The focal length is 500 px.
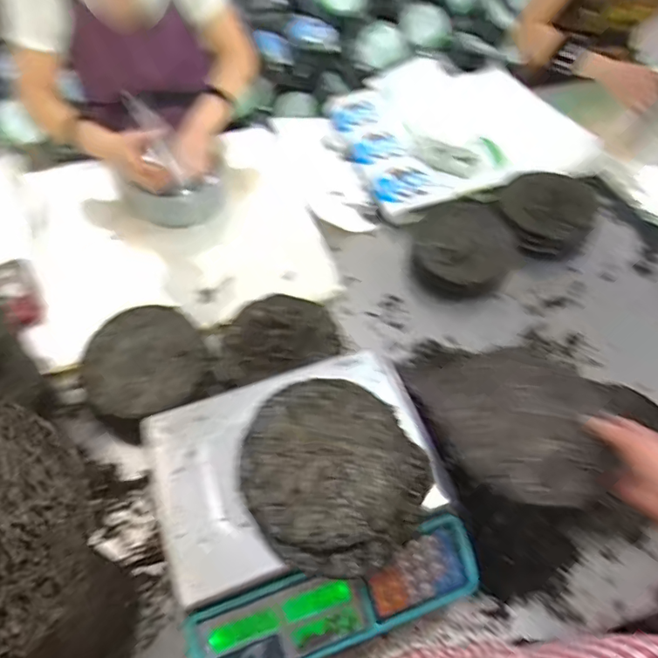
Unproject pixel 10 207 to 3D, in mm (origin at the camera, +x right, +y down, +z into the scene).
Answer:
(-663, -253, 1036)

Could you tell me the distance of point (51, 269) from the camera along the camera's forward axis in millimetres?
1045

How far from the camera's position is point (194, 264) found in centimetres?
111.5

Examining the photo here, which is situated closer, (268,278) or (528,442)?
(528,442)

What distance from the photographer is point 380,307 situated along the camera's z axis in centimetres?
93.8

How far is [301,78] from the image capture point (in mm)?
1759

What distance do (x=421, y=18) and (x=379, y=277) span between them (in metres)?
1.520

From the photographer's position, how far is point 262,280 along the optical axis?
0.965m

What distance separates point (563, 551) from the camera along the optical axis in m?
0.686

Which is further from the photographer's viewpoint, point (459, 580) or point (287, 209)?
point (287, 209)

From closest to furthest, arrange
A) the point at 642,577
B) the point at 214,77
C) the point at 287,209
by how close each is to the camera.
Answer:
the point at 642,577
the point at 287,209
the point at 214,77

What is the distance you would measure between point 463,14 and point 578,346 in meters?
1.560

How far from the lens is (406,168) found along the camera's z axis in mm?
1113

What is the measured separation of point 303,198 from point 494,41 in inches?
48.11

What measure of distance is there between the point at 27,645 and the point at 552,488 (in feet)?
1.608

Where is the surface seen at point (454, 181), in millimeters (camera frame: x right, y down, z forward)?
(276, -326, 1097)

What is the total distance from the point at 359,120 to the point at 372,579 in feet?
3.557

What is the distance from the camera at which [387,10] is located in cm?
199.0

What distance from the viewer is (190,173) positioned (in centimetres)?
95.7

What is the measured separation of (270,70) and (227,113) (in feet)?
2.583

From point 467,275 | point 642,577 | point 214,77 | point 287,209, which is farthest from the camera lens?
point 214,77

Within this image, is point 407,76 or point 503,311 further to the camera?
point 407,76

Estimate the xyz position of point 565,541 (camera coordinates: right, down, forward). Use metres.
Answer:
(0.329, 0.295, 0.691)
